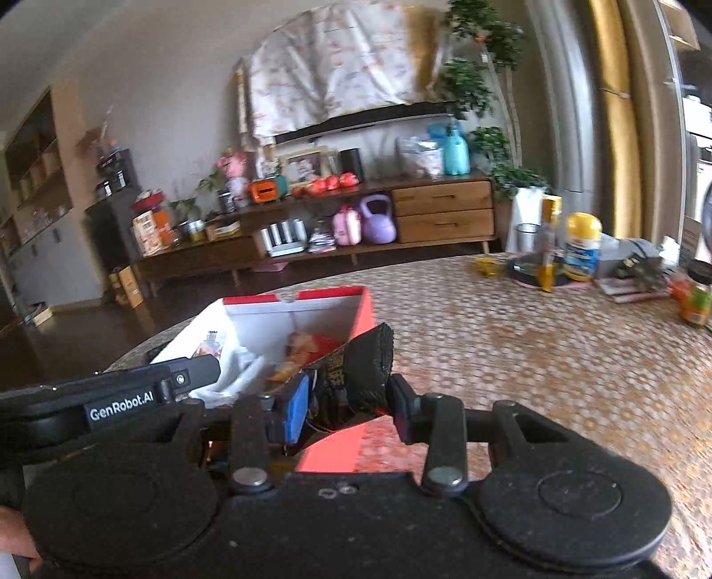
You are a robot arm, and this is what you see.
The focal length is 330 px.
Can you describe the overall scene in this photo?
A black gripper is working over a table with a patterned cloth in what looks like a living room. Behind the table, a long low cabinet holds assorted household items beneath a large wall-mounted object draped with a patterned cloth. A leafy plant and curtains stand toward the right.
Report the depth value at the red-and-white box at 320,312. Report lengths in meters.
0.40m.
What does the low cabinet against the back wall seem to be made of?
It seems to be made of wood, or a material with a wood-like finish.
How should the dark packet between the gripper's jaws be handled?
Hold it with a gentle but steady grip so that it doesn't slip or get crushed.
